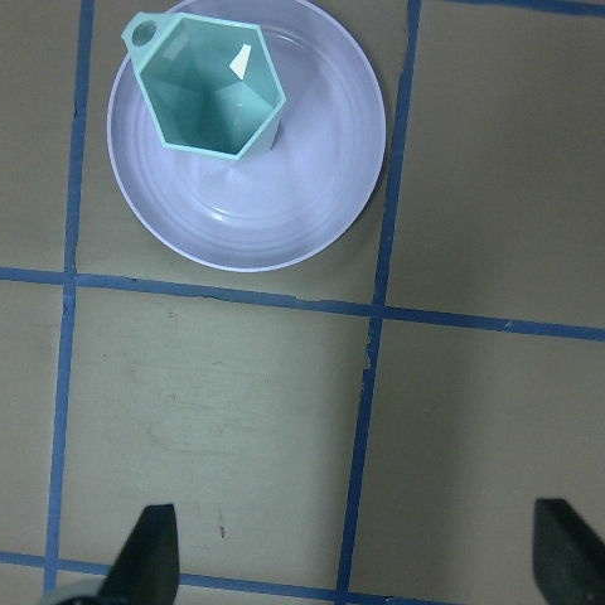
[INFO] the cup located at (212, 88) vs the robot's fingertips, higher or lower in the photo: Higher
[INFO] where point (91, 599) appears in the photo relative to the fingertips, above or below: Below
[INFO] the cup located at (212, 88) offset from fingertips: Left: 8.3 centimeters, up: 18.5 centimeters, forward: 29.2 centimeters
